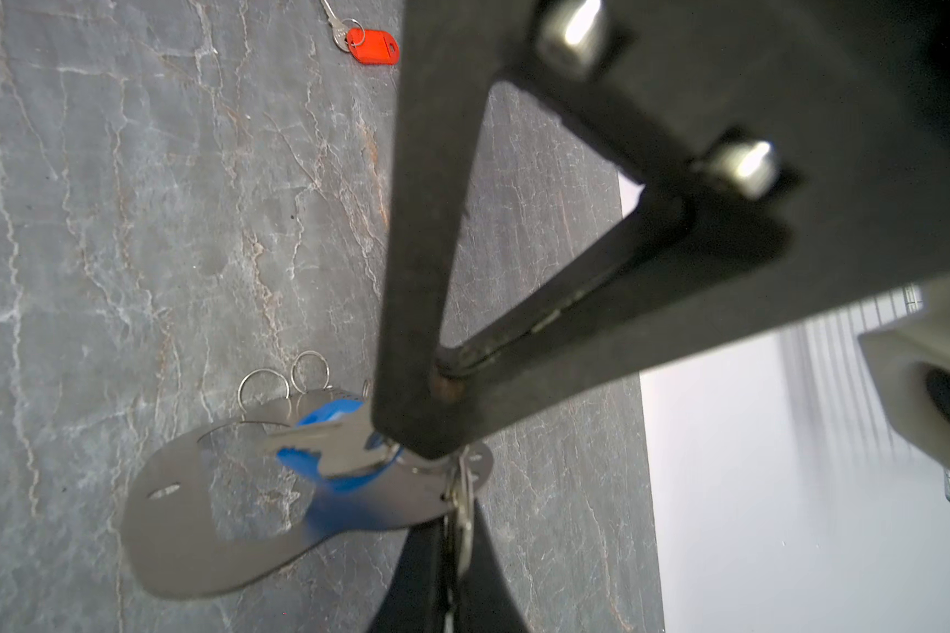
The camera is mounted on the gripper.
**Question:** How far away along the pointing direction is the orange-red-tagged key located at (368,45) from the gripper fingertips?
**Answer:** 25.3 centimetres in the pointing direction.

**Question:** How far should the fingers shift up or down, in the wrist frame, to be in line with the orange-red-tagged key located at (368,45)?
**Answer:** The orange-red-tagged key located at (368,45) is 11.5 centimetres up.

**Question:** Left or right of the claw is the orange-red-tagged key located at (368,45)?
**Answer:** Confirmed: left.

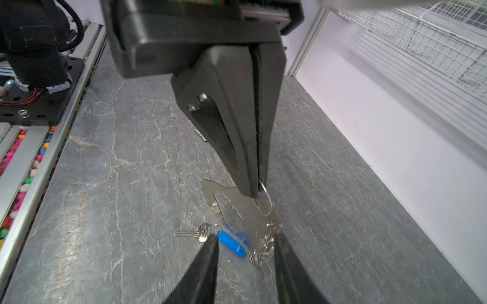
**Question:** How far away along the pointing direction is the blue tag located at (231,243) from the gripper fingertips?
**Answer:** 10.1 centimetres in the pointing direction.

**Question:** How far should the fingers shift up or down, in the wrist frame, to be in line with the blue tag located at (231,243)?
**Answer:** The blue tag located at (231,243) is 14.4 centimetres down.

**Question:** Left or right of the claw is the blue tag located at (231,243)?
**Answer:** Confirmed: left.

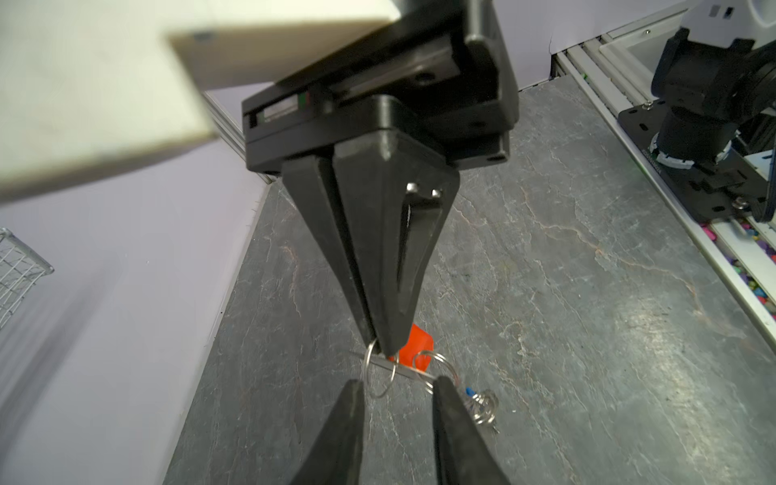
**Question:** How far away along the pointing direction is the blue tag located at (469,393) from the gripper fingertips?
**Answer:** 13.2 centimetres in the pointing direction.

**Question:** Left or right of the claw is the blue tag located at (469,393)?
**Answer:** Confirmed: right.

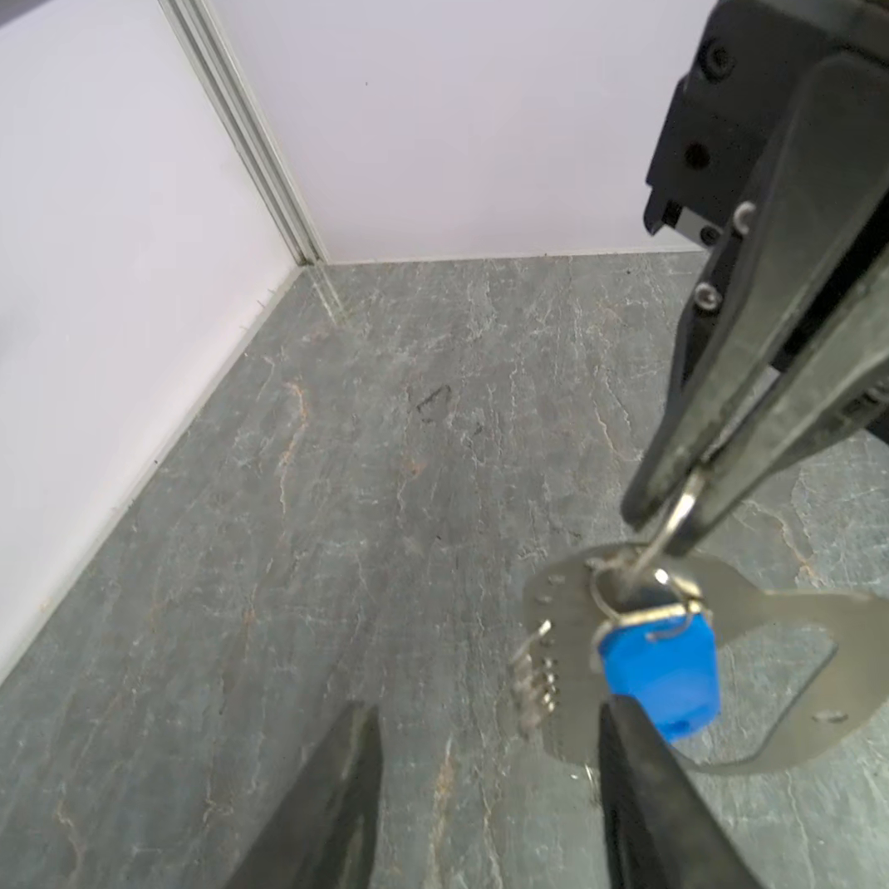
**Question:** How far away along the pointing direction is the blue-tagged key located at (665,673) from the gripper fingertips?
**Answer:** 1.3 centimetres in the pointing direction.

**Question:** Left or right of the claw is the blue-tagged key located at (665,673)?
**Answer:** Confirmed: right.

